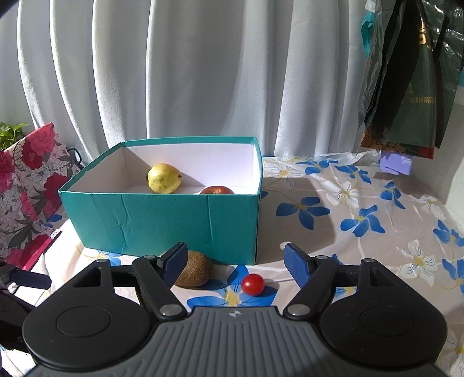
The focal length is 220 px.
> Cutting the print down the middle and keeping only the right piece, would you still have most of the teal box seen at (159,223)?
no
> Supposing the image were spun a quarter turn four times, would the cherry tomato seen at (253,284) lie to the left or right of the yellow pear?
right
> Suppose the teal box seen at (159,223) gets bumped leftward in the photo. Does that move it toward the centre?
no
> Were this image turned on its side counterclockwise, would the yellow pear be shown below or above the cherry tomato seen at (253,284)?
below
